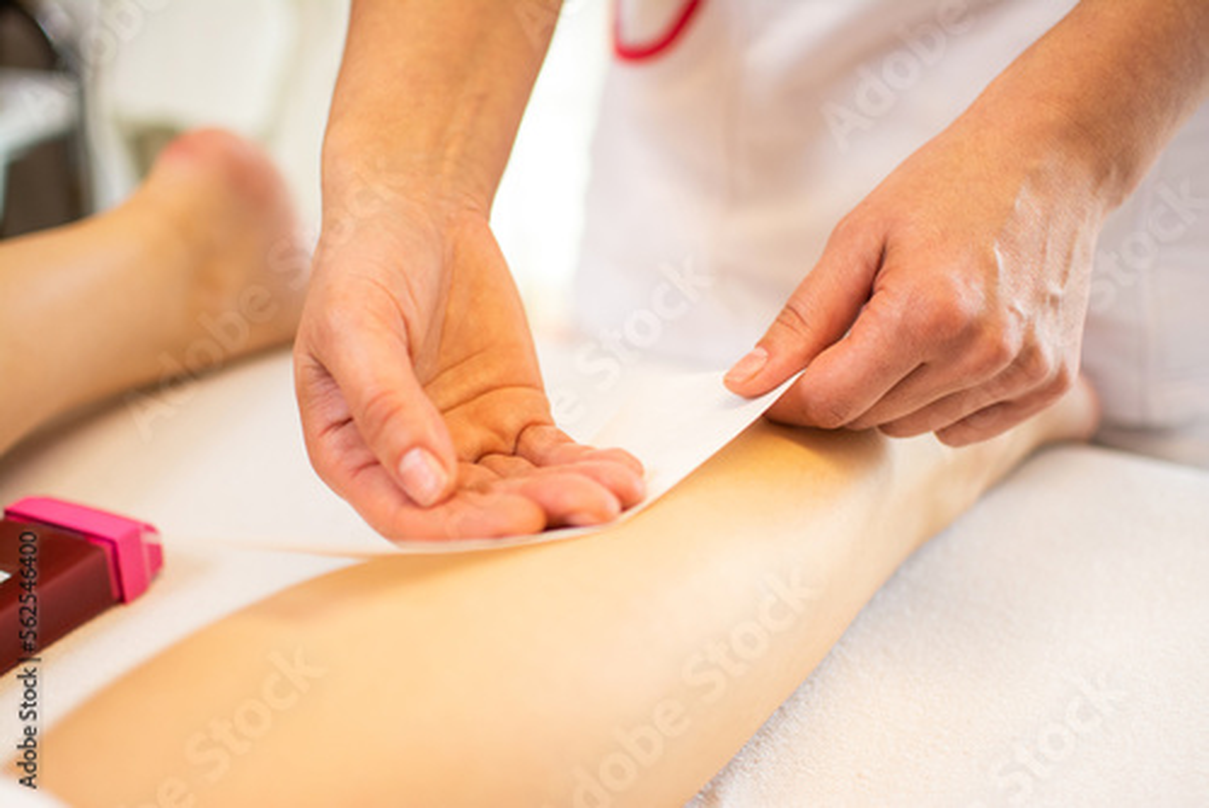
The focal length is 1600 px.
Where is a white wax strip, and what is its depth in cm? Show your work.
Pixel: (649, 436)
Endpoints: (407, 552), (794, 378)
Size in pixels = √((794 - 407)² + (552 - 378)²) = 424 px
Actual size ≈ 15.0 cm
Depth = focal length · actual size / size in pixels = 1600 · 15.0 / 424 = 56.6 cm
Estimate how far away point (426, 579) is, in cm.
52.7
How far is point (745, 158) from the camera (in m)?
0.778
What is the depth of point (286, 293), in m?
0.787
